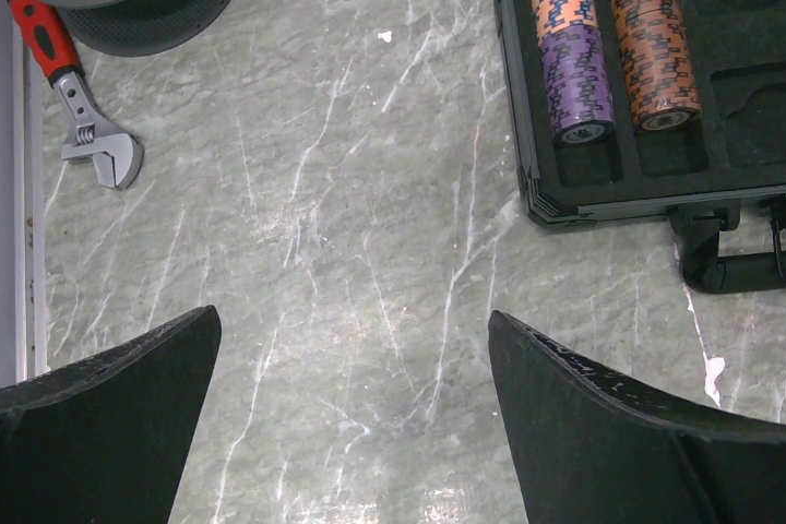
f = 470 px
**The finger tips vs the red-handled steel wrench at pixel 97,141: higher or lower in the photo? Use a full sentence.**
In the photo, the finger tips appear lower than the red-handled steel wrench at pixel 97,141.

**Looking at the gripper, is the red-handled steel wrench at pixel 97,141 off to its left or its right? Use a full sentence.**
To bring the tool in line with the red-handled steel wrench at pixel 97,141, nudge it left.

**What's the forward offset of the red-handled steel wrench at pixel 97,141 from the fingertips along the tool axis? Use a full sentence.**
Only counting the approach direction, the red-handled steel wrench at pixel 97,141 is forward of the fingertip plane by 0.253 meters.

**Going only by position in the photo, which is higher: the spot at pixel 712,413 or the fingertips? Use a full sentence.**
The fingertips are higher in the photo.

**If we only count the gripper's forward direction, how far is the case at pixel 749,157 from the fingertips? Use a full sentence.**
To be level with the case at pixel 749,157, the gripper must still advance 0.166 meters.

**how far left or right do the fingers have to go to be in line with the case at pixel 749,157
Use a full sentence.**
The sideways correction needed to align the end effector with the case at pixel 749,157 is 0.249 meters right.

